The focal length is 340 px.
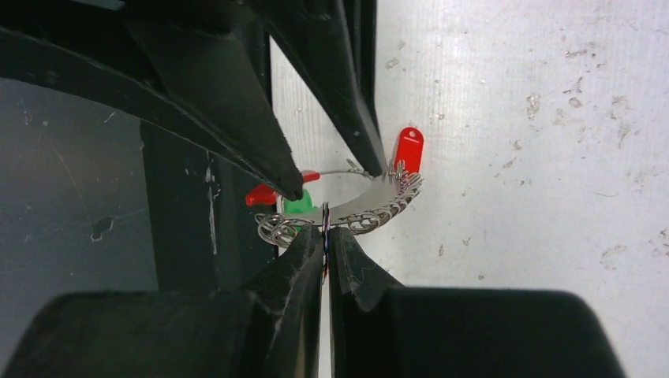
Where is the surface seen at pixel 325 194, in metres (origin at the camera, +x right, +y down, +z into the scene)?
(-0.006, 0.005, 0.325)

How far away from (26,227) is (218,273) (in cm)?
23.3

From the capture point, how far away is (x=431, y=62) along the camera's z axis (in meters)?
0.290

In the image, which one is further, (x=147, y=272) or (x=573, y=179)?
(x=147, y=272)

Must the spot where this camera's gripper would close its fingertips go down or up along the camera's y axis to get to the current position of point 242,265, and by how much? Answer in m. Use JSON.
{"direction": "down", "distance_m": 0.061}

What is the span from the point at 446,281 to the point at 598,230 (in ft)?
0.449

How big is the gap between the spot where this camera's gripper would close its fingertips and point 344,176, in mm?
173

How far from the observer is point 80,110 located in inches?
13.61

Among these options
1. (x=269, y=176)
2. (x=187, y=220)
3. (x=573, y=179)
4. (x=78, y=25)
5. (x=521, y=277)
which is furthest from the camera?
(x=187, y=220)

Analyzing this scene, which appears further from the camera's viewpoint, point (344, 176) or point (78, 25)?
point (344, 176)

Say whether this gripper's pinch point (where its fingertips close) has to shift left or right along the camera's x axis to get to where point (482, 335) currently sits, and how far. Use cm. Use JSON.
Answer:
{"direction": "right", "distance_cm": 1.7}

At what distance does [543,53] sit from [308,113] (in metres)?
0.202

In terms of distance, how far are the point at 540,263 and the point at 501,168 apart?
95mm

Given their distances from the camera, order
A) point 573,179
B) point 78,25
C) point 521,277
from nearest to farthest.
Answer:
point 78,25, point 573,179, point 521,277

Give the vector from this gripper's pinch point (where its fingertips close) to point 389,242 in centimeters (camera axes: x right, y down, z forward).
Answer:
(5.7, 3.3, 17.5)

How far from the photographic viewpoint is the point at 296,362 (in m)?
0.069

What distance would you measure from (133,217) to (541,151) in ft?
1.311

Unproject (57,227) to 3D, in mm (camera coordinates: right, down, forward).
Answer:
(-306, 44, 377)

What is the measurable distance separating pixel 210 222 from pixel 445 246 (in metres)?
0.231

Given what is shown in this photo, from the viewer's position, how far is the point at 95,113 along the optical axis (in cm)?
34.4

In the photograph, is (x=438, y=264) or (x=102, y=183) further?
(x=102, y=183)

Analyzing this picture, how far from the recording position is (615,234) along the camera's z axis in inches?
11.59

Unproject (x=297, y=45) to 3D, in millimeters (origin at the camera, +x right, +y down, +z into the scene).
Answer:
(-9, -37, 88)

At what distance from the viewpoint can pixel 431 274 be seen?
1.064 ft

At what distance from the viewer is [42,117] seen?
0.354 metres

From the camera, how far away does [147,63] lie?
0.090 m

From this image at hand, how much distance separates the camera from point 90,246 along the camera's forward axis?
37.5cm
